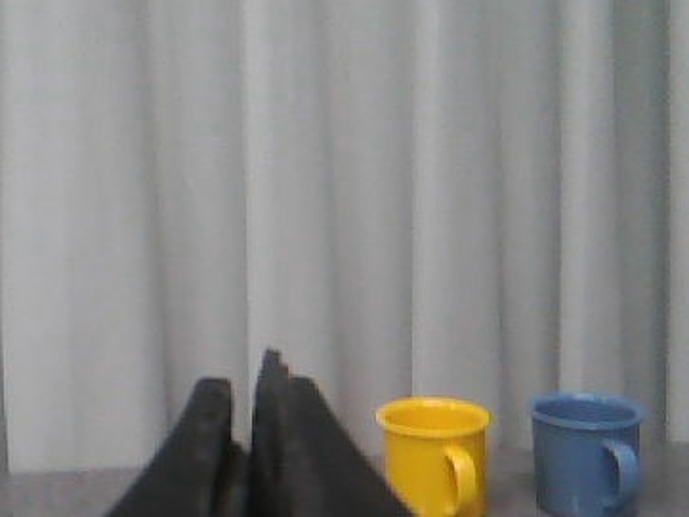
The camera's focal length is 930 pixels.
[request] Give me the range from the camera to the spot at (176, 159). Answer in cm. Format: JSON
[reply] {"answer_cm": 76.3}
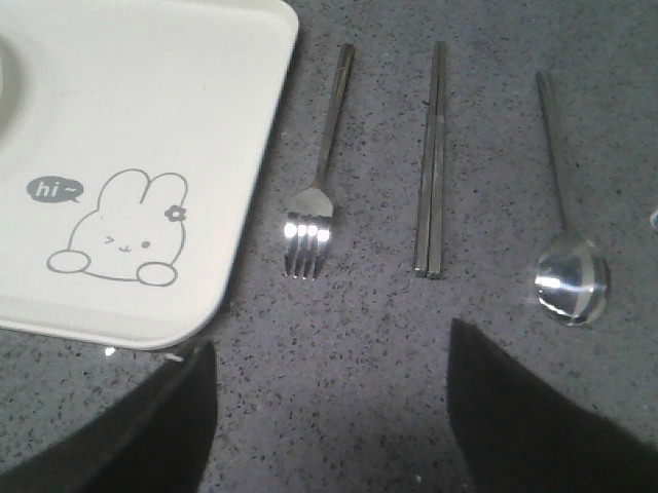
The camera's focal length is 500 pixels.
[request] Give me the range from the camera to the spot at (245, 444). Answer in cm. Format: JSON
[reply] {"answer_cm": 22.2}
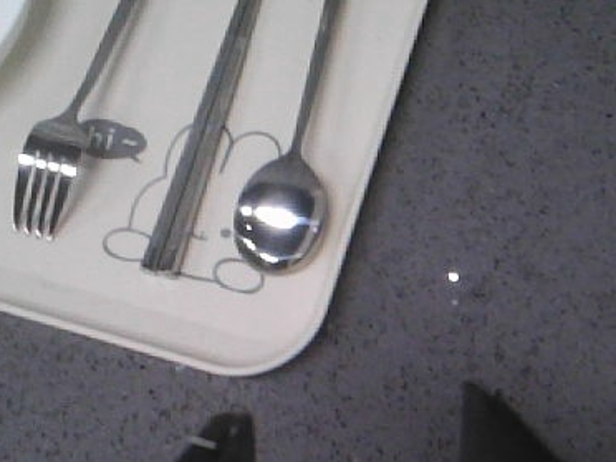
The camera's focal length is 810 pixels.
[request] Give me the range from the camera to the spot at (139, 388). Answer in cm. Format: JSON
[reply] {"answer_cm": 31.8}
